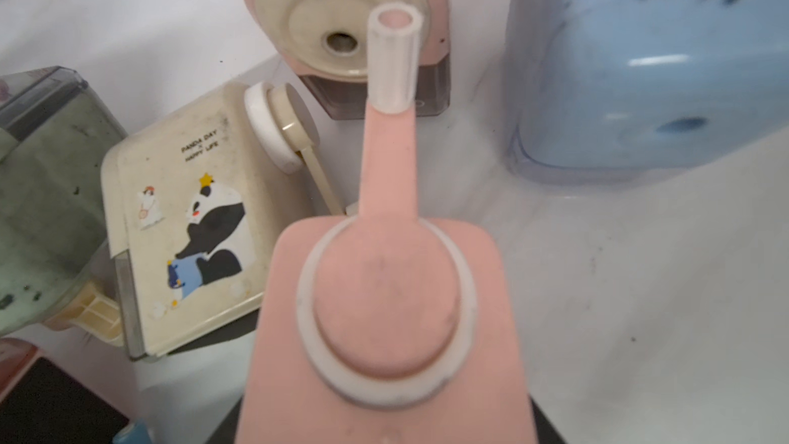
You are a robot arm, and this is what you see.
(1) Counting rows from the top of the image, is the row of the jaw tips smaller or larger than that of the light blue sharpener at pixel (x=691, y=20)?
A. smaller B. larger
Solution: B
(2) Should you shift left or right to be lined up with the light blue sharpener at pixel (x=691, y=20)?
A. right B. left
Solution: A
